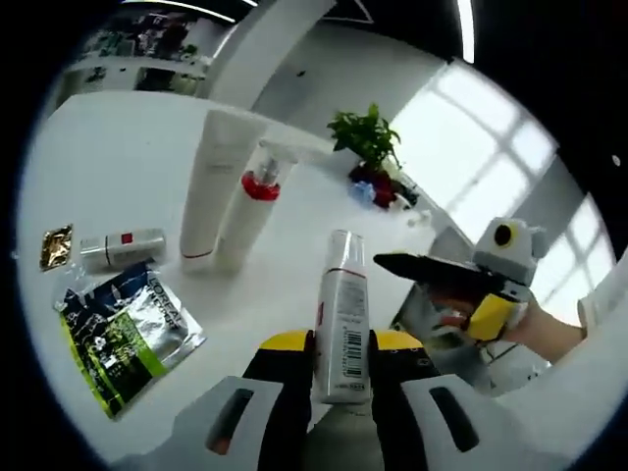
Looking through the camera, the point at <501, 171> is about 61 inches away.
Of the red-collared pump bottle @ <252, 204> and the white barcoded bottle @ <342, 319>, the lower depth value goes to the white barcoded bottle.
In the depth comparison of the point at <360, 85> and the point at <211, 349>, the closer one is the point at <211, 349>.
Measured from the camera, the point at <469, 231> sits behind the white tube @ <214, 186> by 67 inches.
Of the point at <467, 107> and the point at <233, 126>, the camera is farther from the point at <467, 107>.
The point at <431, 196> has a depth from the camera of 79 inches.
